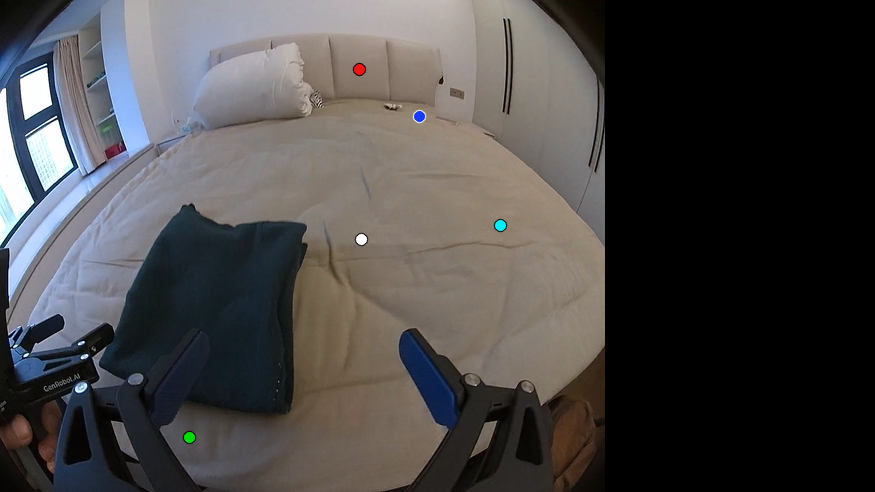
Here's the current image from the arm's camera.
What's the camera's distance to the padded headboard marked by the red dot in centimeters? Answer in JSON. {"estimate_cm": 140.7}
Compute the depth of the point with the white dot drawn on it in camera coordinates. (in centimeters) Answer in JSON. {"estimate_cm": 34.2}
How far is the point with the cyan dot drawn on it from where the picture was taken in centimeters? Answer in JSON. {"estimate_cm": 34.1}
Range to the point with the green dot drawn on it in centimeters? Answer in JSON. {"estimate_cm": 16.0}
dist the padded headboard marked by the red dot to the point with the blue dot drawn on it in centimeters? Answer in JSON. {"estimate_cm": 81.0}
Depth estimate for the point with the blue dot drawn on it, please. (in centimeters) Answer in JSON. {"estimate_cm": 110.5}
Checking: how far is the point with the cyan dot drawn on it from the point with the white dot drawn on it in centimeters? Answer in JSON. {"estimate_cm": 31.5}
